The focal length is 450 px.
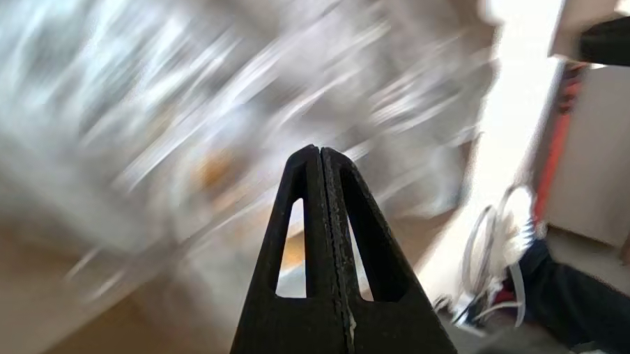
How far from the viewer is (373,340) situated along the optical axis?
2.86 inches

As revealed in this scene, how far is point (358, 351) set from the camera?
7.1 cm

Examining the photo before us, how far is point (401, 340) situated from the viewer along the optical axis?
73 mm

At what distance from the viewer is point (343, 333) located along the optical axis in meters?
0.073

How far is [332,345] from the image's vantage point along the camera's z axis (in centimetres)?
7.1
